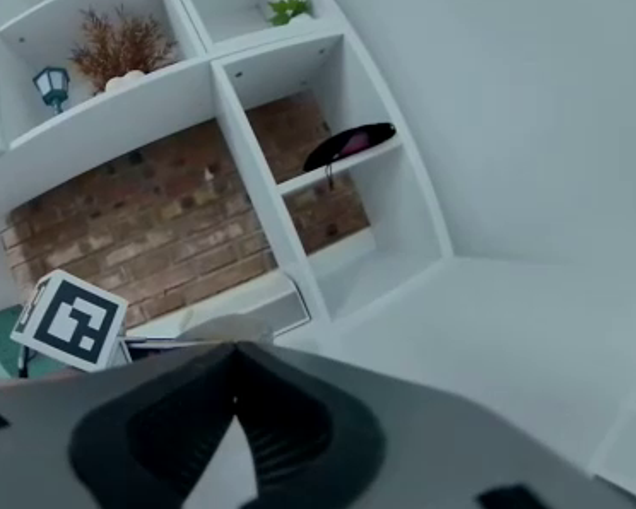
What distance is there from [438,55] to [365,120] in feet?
0.621

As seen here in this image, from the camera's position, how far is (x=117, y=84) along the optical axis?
31.8 centimetres

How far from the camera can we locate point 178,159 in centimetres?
58.5

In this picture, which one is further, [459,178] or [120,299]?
[459,178]

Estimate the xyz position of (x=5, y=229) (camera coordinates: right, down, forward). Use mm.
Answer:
(-874, -26, 393)

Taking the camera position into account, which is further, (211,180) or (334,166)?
(211,180)

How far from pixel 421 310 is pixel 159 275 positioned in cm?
59.9

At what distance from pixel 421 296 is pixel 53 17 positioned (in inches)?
36.43

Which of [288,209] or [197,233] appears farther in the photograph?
[288,209]

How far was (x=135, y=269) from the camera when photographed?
57.1 centimetres

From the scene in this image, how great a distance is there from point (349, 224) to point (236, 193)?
34.2 cm

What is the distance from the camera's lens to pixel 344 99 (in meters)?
0.522

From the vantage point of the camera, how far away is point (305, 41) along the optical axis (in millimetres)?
379

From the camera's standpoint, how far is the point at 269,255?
0.707 metres

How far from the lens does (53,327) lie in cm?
11.8

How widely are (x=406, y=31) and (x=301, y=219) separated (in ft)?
1.680

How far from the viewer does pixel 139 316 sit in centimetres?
58.6

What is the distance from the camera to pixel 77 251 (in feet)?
1.643

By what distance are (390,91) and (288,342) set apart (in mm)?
530

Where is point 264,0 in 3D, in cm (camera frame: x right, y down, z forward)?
(-9.9, -69.9, 50.3)

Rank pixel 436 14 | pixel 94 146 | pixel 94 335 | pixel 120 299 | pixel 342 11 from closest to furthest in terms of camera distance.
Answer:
pixel 94 335
pixel 120 299
pixel 436 14
pixel 94 146
pixel 342 11

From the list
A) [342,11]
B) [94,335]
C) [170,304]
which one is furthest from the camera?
[170,304]

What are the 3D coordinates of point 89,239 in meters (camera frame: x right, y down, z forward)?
(-0.596, -0.016, 0.511)
